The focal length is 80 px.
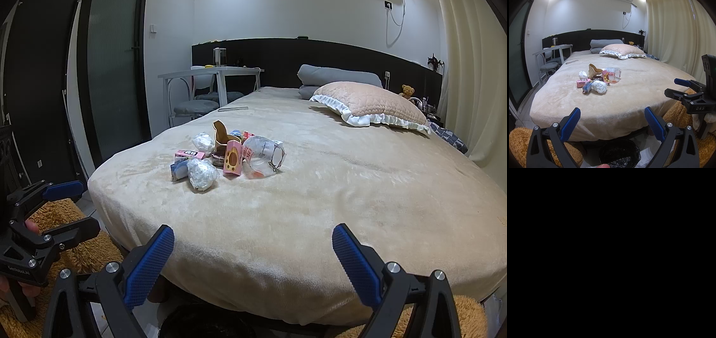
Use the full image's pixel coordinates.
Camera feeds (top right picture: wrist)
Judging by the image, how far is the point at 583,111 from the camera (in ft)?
0.741

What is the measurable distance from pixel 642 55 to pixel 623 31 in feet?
4.175

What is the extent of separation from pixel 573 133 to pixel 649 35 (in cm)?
246.8

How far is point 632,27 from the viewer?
6.201ft

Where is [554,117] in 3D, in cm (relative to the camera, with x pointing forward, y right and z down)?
(18.4, -17.9, 9.5)

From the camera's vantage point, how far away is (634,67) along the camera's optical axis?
611 millimetres

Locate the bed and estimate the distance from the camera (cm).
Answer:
(638,90), 35.0 cm

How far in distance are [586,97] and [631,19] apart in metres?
2.594

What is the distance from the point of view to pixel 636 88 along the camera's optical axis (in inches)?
14.12

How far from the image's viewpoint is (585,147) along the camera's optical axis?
0.423 metres

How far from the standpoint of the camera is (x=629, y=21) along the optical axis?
5.793 feet

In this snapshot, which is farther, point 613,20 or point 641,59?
point 613,20

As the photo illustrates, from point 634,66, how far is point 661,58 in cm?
124.2

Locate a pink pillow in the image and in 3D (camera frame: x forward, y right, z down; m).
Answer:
(623, 51), at (0.840, 0.121, -0.401)

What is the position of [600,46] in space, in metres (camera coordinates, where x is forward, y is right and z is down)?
(1.356, -0.241, -0.737)

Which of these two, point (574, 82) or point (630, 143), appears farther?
point (630, 143)

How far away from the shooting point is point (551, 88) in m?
0.308

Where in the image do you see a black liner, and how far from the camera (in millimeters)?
[619,154], 407 millimeters

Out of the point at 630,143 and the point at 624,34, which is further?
the point at 624,34

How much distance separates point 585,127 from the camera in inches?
8.44

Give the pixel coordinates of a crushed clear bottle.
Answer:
(613, 75)
